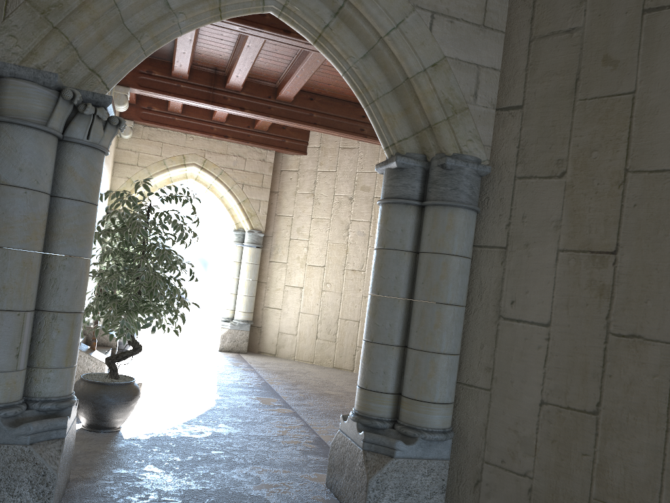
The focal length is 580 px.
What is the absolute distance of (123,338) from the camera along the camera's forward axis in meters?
3.55

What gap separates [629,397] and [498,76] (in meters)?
1.58

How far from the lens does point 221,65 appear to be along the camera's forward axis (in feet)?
20.7

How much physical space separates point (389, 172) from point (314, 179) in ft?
18.0

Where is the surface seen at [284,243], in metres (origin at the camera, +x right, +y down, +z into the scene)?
(-0.74, -0.51, 8.42)

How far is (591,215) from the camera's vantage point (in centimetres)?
251

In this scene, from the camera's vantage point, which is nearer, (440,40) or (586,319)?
(586,319)

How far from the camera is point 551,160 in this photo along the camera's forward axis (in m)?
2.65

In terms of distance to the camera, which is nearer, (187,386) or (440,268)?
(440,268)

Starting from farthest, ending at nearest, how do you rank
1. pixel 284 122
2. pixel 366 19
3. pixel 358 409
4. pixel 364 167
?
1. pixel 364 167
2. pixel 284 122
3. pixel 358 409
4. pixel 366 19

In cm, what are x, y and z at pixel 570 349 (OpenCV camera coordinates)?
(102, 31, 251)

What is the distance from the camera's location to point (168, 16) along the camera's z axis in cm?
249

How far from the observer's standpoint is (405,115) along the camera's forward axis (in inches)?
111

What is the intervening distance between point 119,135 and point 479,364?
6.38m

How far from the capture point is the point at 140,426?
12.6 ft

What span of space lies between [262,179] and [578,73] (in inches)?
240

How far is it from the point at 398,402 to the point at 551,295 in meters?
0.88

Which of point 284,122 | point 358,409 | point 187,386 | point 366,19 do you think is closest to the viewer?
point 366,19

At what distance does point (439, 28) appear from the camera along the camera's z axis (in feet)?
8.88

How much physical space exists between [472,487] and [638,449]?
2.59 ft

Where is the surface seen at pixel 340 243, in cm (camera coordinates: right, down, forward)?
(8, -49, 801)

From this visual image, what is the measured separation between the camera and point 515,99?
9.23 ft

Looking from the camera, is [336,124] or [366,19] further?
[336,124]
